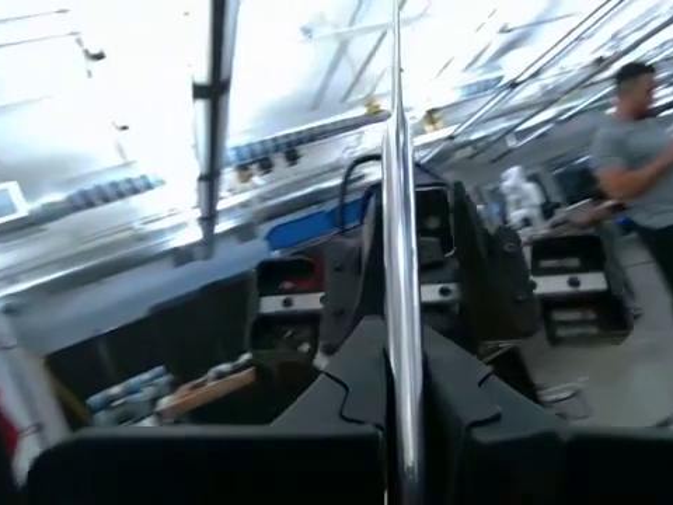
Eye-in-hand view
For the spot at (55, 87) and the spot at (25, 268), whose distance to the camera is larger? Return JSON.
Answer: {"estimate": "spot at (25, 268)"}
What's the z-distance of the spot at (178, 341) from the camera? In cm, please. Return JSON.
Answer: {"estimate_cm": 413}
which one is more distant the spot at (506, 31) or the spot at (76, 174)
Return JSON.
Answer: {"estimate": "spot at (506, 31)"}
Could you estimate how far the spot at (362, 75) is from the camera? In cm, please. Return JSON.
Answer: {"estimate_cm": 424}
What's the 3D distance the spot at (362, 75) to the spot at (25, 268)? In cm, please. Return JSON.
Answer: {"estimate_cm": 359}
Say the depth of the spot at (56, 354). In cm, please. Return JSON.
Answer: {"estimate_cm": 394}
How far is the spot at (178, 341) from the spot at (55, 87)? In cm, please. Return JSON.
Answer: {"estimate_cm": 226}
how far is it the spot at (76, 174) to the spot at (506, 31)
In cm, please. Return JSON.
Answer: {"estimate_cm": 419}
